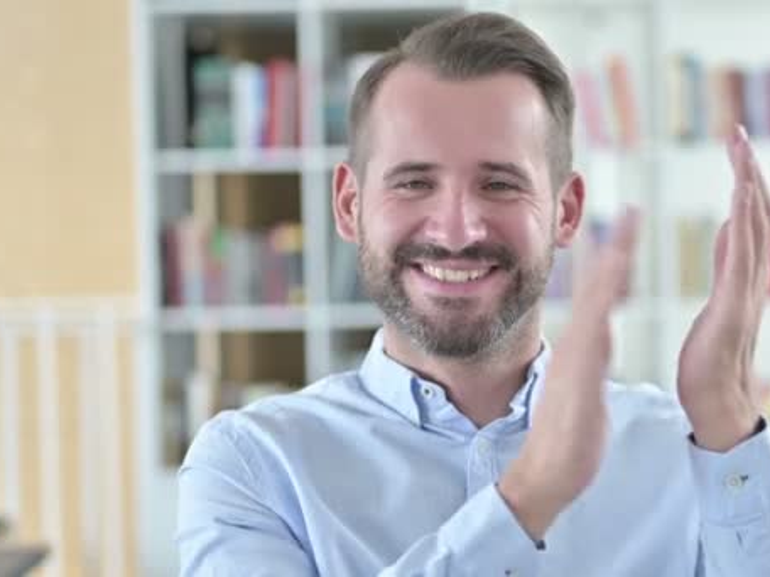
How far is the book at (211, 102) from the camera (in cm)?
459.4
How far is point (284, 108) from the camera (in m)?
4.61
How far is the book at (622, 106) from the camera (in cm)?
477.3
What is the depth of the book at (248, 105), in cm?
458.6
